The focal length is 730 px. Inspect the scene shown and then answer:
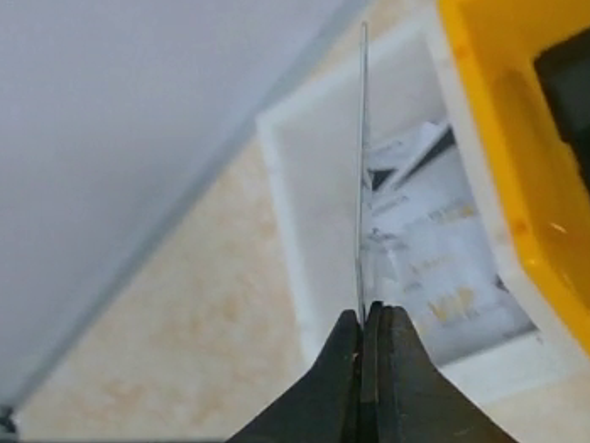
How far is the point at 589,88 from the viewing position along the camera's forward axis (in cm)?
35.2

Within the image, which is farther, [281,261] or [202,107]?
[202,107]

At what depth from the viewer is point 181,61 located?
1.603 feet

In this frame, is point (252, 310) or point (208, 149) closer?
point (252, 310)

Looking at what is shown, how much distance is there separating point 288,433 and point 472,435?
22 mm

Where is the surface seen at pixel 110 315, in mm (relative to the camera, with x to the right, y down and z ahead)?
(-145, 75, 601)

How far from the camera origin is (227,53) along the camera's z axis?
49.8cm

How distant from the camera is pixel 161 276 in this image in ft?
1.86

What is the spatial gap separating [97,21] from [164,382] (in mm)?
254

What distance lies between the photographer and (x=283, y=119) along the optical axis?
1.305 feet

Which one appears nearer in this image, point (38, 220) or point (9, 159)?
point (9, 159)

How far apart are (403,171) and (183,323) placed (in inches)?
8.60

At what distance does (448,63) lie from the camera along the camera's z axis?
33.0 centimetres

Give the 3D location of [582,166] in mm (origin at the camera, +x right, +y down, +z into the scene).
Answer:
(141, -27, 346)

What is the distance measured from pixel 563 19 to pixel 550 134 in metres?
0.06

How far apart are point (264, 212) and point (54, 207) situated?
0.502 feet

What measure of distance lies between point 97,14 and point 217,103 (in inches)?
4.51

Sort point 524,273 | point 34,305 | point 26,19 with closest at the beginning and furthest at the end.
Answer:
point 524,273 < point 26,19 < point 34,305

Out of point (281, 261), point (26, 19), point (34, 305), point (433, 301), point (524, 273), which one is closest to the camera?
point (524, 273)

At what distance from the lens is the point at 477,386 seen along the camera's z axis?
0.34 m

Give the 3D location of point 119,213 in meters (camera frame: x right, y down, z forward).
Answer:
(-0.131, -0.006, 0.571)

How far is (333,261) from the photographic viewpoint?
382 millimetres

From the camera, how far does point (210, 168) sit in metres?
0.56
